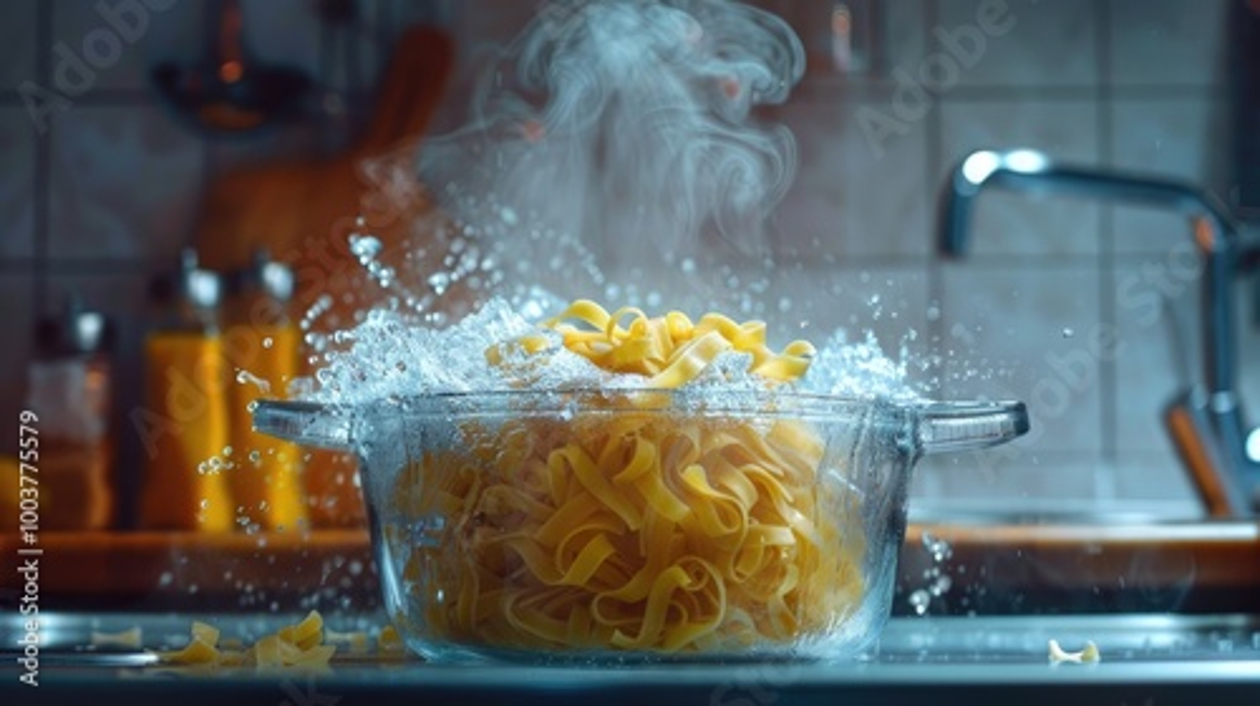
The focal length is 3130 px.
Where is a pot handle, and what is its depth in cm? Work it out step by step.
Location: (968, 424)
Opposite edges: (916, 432), (1026, 417)
Size in the image = √((1026 − 916)² + (432 − 417)²) = 111 px
Actual size ≈ 4.2 cm
Distance = focal length × actual size ÷ size in the image = 3130 × 4.2 ÷ 111 = 118.4 cm
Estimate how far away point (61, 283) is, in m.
2.357
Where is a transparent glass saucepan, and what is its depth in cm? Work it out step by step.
Location: (641, 520)
Opposite edges: (263, 429), (1026, 429)
Size in the image = 1026 − 263 = 763 px
Actual size ≈ 28.1 cm
Distance = focal length × actual size ÷ size in the image = 3130 × 28.1 ÷ 763 = 115.3 cm
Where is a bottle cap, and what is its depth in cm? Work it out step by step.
Location: (74, 331)
Opposite edges: (36, 336), (112, 326)
Size in the image = √((112 − 36)² + (336 − 326)²) = 77 px
Actual size ≈ 5.3 cm
Distance = focal length × actual size ÷ size in the image = 3130 × 5.3 ÷ 77 = 215.4 cm
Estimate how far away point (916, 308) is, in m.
2.307
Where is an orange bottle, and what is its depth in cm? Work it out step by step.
Location: (187, 412)
Opposite edges: (182, 528), (190, 253)
Size in the image = √((190 − 182)² + (528 − 253)²) = 275 px
Actual size ≈ 17.7 cm
Distance = focal length × actual size ÷ size in the image = 3130 × 17.7 ÷ 275 = 201.5 cm
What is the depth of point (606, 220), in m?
2.302
